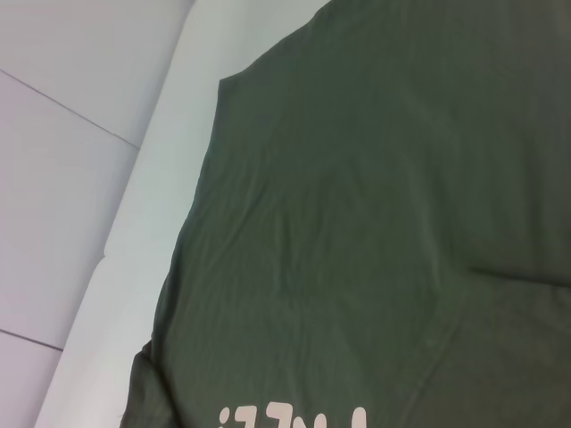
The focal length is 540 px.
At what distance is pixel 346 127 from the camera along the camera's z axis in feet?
1.703

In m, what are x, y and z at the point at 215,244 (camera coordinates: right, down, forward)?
(-0.086, 0.033, 0.617)

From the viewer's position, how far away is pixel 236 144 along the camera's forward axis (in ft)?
2.270

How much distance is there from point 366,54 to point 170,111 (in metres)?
0.496

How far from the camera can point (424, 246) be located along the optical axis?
380 millimetres

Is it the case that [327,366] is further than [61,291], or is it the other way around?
[61,291]

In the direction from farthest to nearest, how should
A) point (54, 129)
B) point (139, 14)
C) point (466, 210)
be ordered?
1. point (139, 14)
2. point (54, 129)
3. point (466, 210)

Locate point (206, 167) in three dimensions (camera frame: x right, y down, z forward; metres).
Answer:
(-0.114, -0.066, 0.731)

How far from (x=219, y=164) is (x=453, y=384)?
0.459m

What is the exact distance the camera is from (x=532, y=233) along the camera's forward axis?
32.3 cm

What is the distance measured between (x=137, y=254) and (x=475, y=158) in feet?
1.766

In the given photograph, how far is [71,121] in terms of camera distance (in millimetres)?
934

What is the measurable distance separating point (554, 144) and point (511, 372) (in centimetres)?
14.4

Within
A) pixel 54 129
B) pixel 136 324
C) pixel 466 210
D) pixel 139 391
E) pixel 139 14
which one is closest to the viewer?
pixel 466 210

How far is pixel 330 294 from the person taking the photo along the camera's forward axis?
17.02 inches

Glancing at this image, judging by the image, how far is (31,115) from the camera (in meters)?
0.893

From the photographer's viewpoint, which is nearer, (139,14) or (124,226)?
(124,226)

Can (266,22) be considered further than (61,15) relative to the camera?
No

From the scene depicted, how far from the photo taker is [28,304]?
0.841 m

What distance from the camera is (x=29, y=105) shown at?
2.931 feet

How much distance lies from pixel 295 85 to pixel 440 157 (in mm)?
278

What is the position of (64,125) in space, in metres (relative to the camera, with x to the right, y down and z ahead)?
(-0.383, -0.154, 0.924)

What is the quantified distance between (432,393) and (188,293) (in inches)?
13.67
